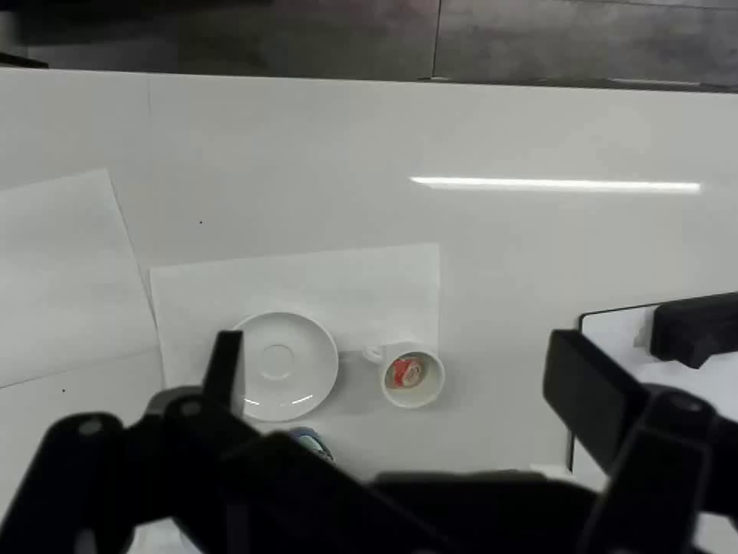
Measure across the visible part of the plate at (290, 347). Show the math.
Actual size ≈ 11.2 cm
Edges: (282, 312), (295, 417)
Size in pixels = √((295 - 282)² + (417 - 312)²) = 106 px
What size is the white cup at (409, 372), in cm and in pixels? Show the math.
Actual size ≈ 6.8 cm
Edges: (395, 343), (425, 404)
Size in pixels = √((425 - 395)² + (404 - 343)²) = 68 px
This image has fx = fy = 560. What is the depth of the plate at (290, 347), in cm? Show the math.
Depth = focal length · actual size / size in pixels = 560 · 11.2 / 106 = 59.2 cm
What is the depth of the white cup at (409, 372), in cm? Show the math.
Depth = focal length · actual size / size in pixels = 560 · 6.8 / 68 = 56.0 cm
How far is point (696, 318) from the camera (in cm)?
55.4
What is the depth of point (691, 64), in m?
1.260
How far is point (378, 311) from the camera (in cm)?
56.3
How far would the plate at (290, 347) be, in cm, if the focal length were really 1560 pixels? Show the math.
Depth = focal length · actual size / size in pixels = 1560 · 11.2 / 106 = 164.8 cm
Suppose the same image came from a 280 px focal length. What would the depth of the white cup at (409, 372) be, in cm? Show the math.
Depth = focal length · actual size / size in pixels = 280 · 6.8 / 68 = 28.0 cm
